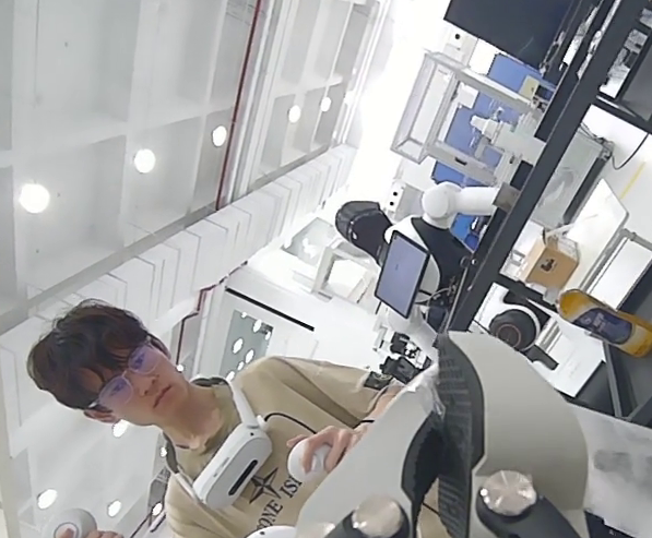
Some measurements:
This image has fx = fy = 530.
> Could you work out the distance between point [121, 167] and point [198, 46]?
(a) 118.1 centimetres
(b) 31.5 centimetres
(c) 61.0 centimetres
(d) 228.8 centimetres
(a) 118.1 centimetres
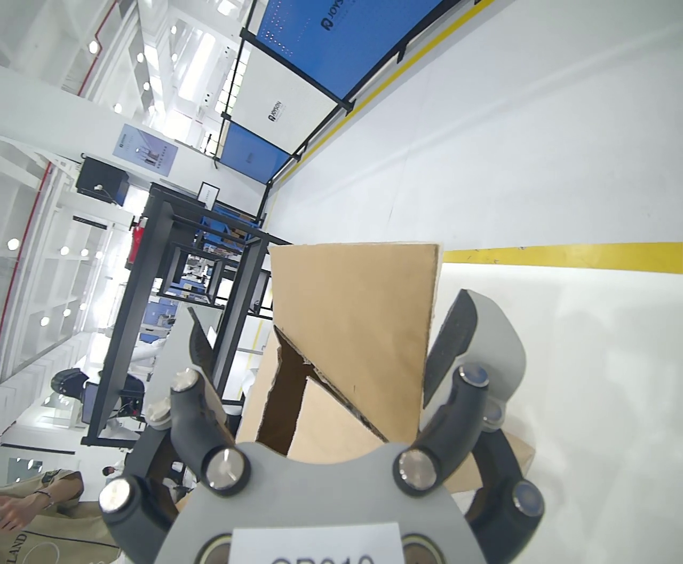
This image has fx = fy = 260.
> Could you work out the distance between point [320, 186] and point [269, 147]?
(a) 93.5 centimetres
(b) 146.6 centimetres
(b) 146.6 centimetres
